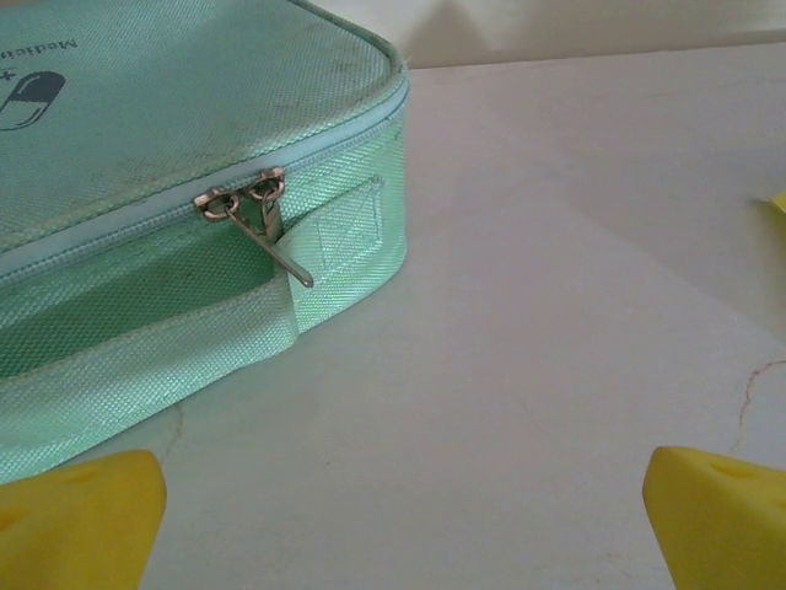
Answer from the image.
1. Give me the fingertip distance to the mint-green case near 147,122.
Roughly 147 mm.
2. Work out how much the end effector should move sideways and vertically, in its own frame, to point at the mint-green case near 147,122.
Left: 87 mm, then up: 54 mm.
